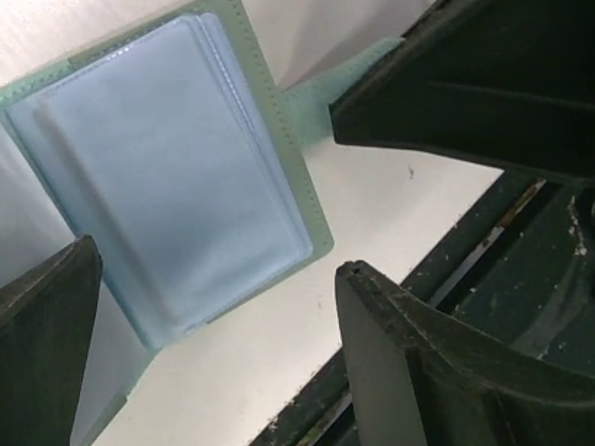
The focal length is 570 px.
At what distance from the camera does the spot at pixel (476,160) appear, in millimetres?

About 174 millimetres

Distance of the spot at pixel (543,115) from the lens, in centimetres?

About 15.8 centimetres

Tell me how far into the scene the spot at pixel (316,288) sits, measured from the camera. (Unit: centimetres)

About 23.2 centimetres

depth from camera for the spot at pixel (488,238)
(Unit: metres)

About 0.281 metres

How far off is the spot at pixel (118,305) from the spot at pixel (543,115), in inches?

About 5.5 inches

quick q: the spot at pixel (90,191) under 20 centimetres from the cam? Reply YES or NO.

YES

